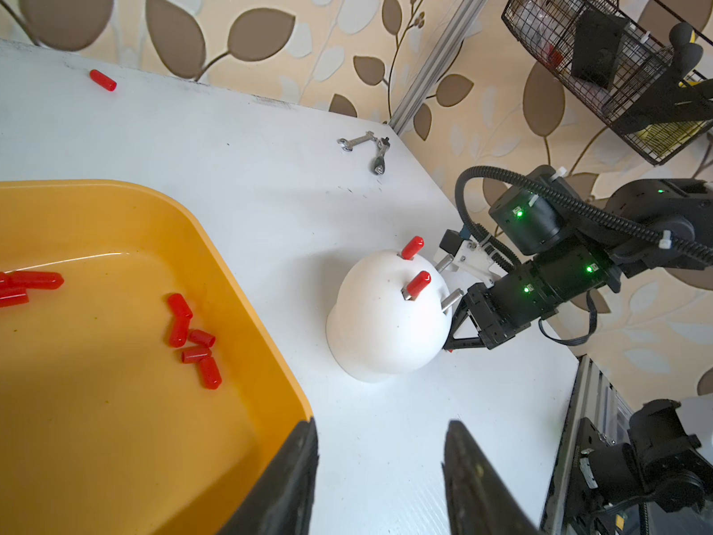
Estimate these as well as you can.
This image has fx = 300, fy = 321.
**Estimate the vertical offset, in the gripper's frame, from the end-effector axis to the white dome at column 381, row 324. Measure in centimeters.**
6.7 down

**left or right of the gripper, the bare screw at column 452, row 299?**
right

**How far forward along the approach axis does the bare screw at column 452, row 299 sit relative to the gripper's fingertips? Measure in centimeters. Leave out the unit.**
16.1

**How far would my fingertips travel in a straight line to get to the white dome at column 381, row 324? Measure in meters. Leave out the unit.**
0.157

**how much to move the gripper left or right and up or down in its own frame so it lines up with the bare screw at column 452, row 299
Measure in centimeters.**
6.3 right, then 5.6 down

